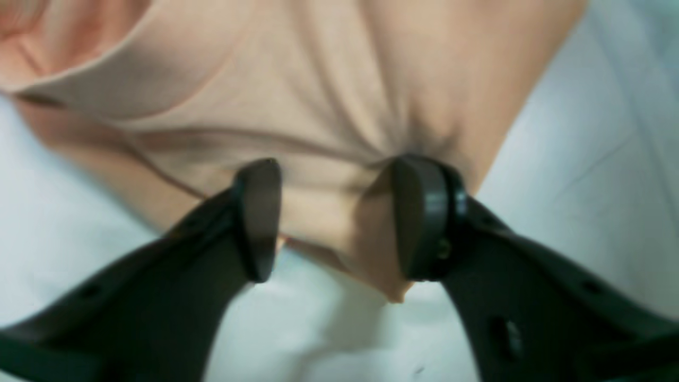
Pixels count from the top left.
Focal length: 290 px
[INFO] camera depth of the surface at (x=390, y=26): 105 mm
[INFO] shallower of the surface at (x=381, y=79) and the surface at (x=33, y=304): the surface at (x=381, y=79)
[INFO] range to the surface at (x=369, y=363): 136 mm
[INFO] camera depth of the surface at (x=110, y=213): 129 mm
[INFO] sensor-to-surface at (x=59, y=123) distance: 112 mm
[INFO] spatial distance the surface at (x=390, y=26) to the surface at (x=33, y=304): 218 mm
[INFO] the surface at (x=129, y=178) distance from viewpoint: 117 mm
